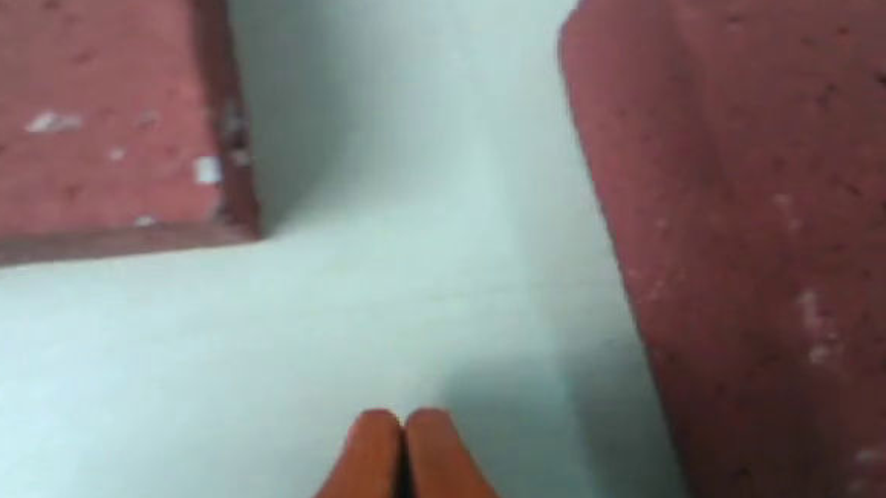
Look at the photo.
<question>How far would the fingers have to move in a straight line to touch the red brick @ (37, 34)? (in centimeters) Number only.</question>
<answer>7.9</answer>
